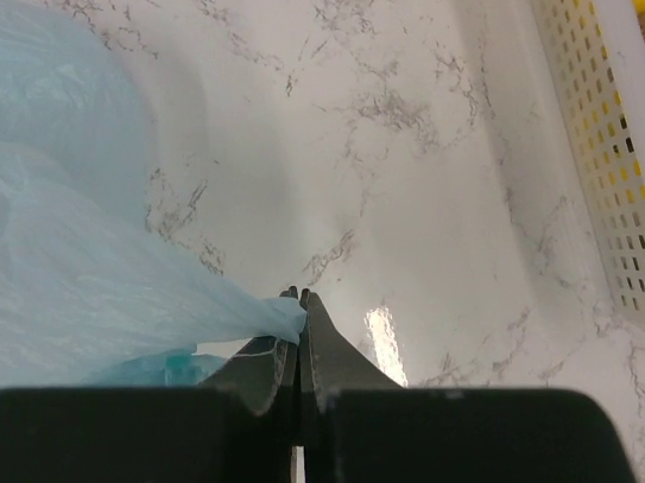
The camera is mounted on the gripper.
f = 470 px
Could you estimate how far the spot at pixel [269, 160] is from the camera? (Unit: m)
The spot at pixel [269, 160] sits about 0.278 meters away.
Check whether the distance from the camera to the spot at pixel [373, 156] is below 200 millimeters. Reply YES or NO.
NO
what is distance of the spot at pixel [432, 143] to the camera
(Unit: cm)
Around 27.9 centimeters.
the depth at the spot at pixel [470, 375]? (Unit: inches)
It's 10.6 inches away.
